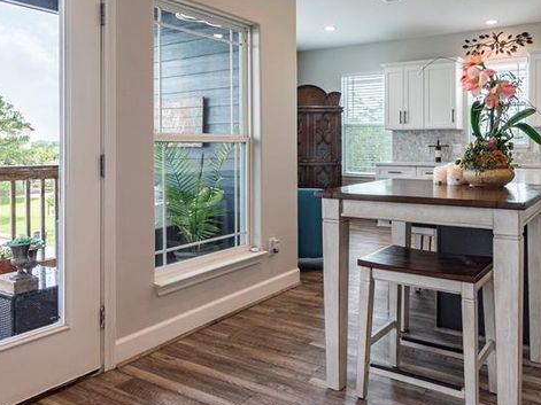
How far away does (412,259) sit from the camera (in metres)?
2.06

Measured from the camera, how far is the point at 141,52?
2651 mm

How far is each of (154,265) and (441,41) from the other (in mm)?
5587

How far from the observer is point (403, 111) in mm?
6726

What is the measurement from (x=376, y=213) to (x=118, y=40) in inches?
62.2

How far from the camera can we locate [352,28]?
6.40 m

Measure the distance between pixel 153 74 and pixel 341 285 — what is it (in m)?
1.55

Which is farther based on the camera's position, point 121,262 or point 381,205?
point 121,262

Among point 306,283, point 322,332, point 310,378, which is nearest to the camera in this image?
point 310,378

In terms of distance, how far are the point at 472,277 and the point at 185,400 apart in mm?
1350

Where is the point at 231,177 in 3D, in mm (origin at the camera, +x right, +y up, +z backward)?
(-259, 189, -3462)

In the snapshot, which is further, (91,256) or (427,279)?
(91,256)

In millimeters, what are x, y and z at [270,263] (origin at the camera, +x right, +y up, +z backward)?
(18, -437, -3669)

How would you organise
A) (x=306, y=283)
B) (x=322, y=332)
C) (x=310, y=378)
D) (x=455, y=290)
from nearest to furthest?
(x=455, y=290), (x=310, y=378), (x=322, y=332), (x=306, y=283)

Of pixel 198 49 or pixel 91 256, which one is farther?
pixel 198 49

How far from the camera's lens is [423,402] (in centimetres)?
214

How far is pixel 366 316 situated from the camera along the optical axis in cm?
210

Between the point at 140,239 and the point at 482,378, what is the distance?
1.88m

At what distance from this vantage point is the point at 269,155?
11.7ft

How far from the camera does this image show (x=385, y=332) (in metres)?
2.33

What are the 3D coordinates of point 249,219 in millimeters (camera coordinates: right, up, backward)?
(-132, -111, -3556)

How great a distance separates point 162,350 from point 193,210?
84 centimetres

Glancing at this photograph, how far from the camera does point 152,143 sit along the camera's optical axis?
2.75m
